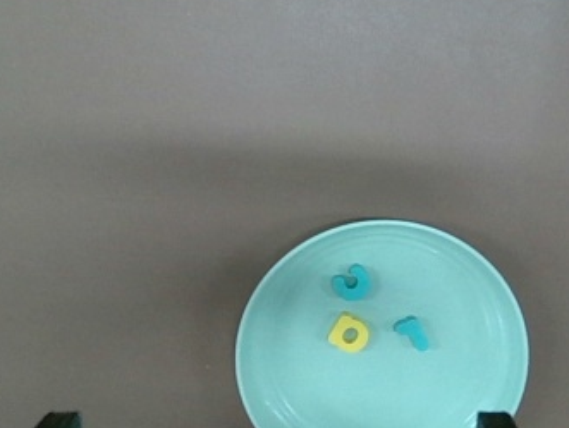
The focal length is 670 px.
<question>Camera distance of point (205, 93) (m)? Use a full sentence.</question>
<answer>The camera sees point (205, 93) at a depth of 0.448m.</answer>
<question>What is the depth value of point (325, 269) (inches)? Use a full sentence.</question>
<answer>The distance between the lens and point (325, 269) is 18.2in.</answer>
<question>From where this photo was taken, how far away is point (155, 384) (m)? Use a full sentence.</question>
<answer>The distance from the camera to point (155, 384) is 0.495m.</answer>
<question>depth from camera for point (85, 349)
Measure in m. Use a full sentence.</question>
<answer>Point (85, 349) is at a depth of 0.493m.</answer>
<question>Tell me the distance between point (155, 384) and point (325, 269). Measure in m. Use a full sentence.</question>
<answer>The Euclidean distance from point (155, 384) to point (325, 269) measures 0.152m.</answer>
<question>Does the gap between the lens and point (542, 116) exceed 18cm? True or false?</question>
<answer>true</answer>
